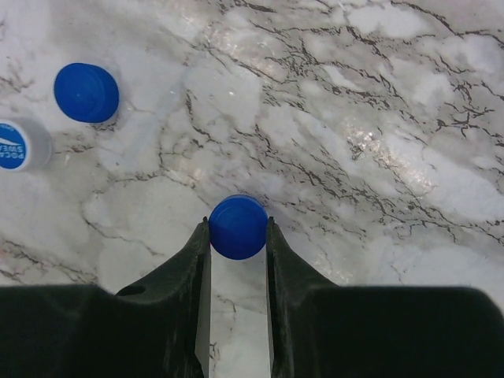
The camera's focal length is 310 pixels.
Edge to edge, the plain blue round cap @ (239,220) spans 2.6cm.
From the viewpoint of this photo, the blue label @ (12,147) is 16.4cm away.
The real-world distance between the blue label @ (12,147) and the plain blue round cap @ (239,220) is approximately 13.0cm.
